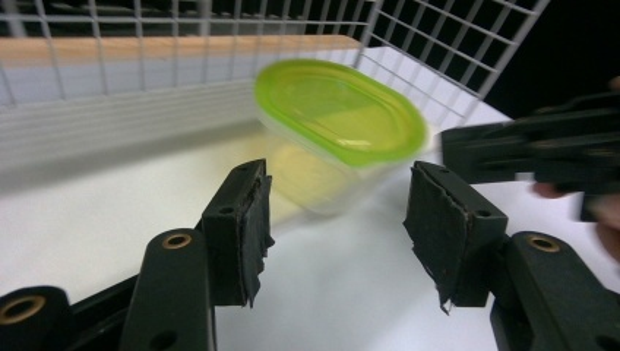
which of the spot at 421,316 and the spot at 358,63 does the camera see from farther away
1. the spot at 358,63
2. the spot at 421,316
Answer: 1
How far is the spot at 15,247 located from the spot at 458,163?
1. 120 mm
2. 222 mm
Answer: 2
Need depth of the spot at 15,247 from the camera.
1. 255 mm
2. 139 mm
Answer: 2
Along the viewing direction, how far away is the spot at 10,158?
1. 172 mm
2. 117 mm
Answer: 1
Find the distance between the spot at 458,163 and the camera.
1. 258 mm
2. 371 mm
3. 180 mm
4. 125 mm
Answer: 3
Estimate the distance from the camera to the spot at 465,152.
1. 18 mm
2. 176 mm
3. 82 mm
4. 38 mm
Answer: 2
